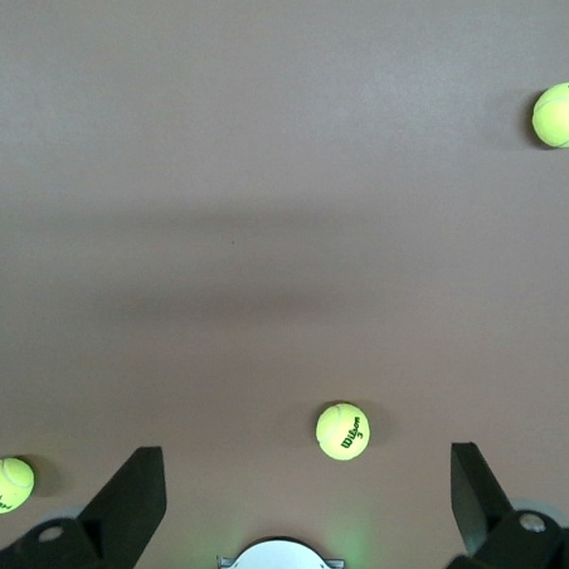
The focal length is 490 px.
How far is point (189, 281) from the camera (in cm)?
60.8
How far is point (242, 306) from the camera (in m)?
0.616
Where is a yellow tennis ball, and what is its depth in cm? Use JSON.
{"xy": [568, 108], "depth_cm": 49.7}
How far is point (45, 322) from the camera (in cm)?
62.4
